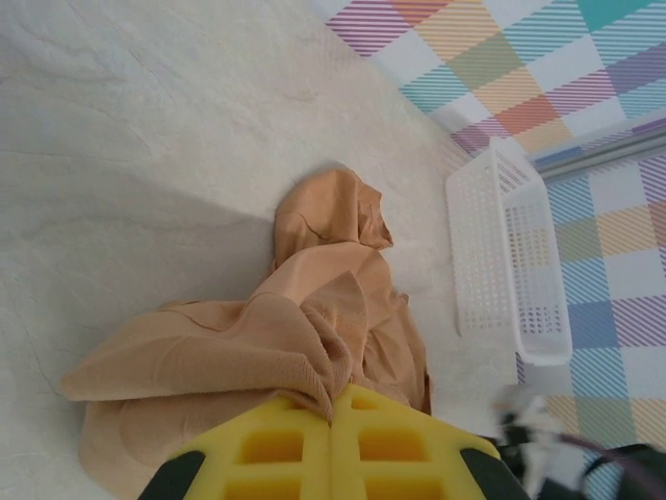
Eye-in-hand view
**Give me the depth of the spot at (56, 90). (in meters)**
The distance from the camera to the spot at (56, 90) is 0.286 meters.

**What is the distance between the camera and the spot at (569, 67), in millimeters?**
In camera coordinates, the spot at (569, 67) has a depth of 620 millimeters.

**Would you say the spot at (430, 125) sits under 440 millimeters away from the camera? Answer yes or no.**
no

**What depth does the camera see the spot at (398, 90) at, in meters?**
The range from the camera to the spot at (398, 90) is 0.657 meters.

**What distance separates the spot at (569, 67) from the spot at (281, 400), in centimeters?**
The Euclidean distance from the spot at (569, 67) to the spot at (281, 400) measures 73.2 centimeters.

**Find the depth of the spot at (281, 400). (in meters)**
The spot at (281, 400) appears at a camera distance of 0.077 meters.

